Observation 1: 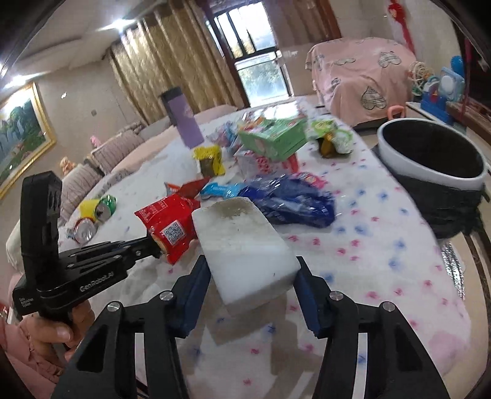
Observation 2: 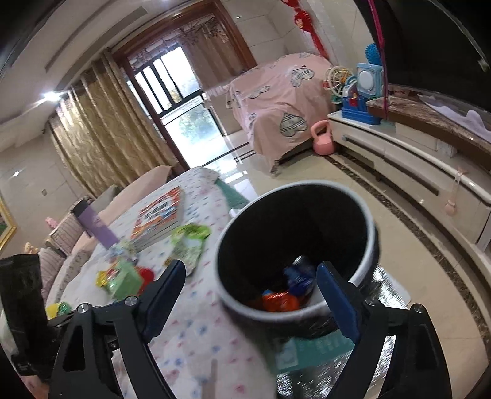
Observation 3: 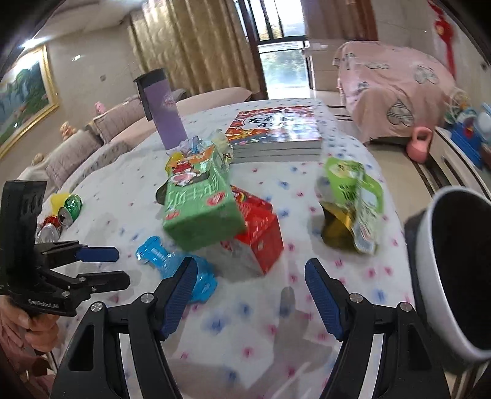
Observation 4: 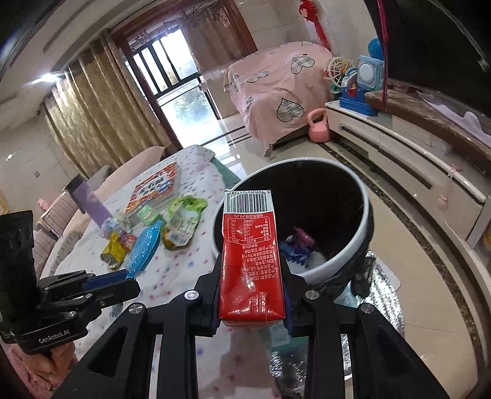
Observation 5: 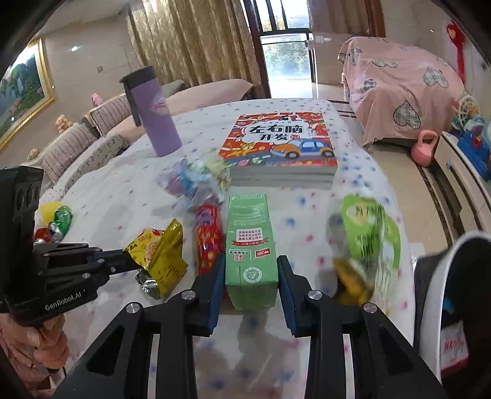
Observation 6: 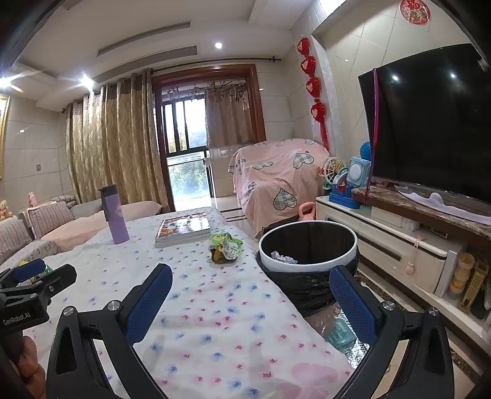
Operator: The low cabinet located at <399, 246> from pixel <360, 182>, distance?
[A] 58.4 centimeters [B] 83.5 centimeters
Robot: A
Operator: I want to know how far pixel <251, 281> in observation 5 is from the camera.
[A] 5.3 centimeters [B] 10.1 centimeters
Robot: B
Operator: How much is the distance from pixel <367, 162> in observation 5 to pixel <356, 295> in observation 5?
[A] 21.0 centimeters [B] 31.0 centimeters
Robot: A
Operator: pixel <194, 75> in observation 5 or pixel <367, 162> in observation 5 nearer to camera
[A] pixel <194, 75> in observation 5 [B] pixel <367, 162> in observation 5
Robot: B
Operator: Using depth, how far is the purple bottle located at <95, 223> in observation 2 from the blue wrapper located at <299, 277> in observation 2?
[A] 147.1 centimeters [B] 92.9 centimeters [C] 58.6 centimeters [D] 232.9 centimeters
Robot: C
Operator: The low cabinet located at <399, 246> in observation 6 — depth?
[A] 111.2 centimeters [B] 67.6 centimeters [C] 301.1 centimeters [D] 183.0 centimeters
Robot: B
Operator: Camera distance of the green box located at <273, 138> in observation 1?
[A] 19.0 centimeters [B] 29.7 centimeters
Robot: A
